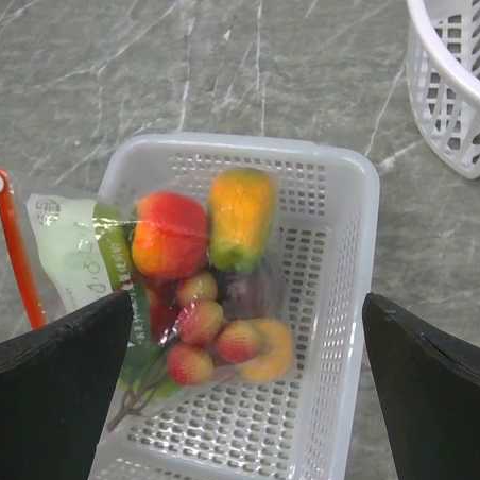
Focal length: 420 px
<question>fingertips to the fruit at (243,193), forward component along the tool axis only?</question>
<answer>Approximately 18.4 cm.</answer>
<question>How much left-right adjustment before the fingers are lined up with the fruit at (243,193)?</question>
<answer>1.0 cm left.</answer>
